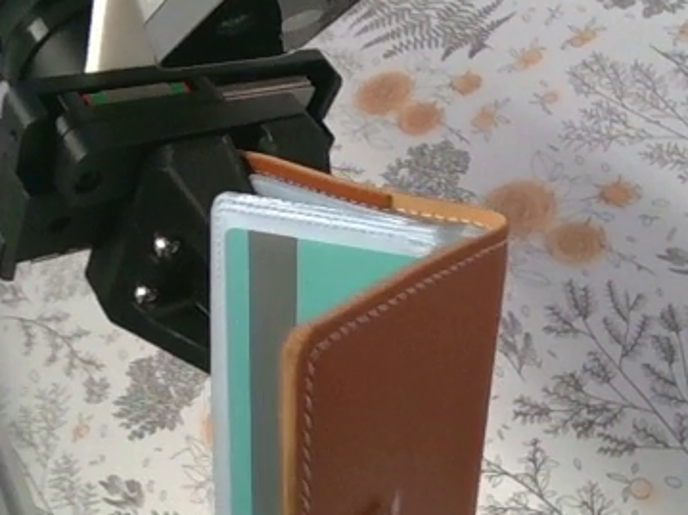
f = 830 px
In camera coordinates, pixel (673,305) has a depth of 16 in.
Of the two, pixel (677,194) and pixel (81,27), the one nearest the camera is pixel (81,27).
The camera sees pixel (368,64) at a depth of 23 in.
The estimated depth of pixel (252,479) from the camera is 8 in.
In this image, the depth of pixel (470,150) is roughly 20 in.
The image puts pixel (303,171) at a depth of 8 in.
